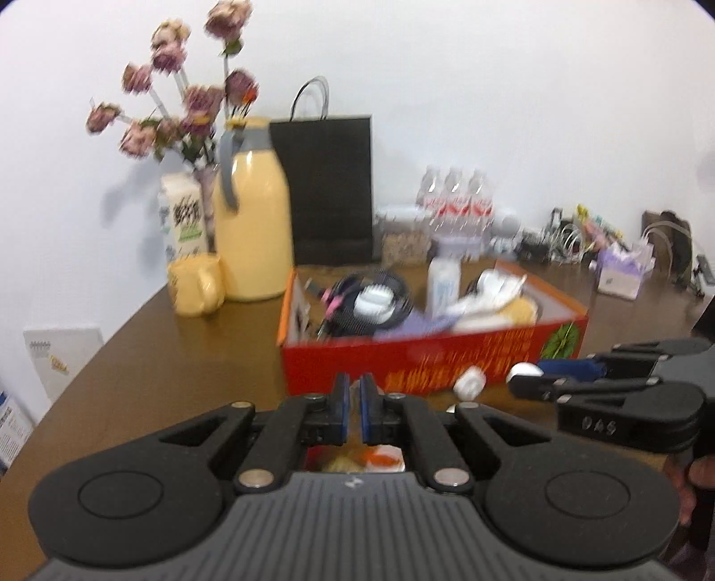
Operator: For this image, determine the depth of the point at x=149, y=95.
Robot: about 59.0 centimetres
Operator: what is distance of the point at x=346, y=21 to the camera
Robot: about 59.1 centimetres
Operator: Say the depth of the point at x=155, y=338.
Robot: about 41.7 centimetres
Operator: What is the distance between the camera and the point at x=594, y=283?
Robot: about 61.2 centimetres
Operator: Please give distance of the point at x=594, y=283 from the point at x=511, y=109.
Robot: about 49.4 centimetres
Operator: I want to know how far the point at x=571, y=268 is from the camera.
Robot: about 71.9 centimetres
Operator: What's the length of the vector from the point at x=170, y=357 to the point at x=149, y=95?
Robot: about 67.1 centimetres
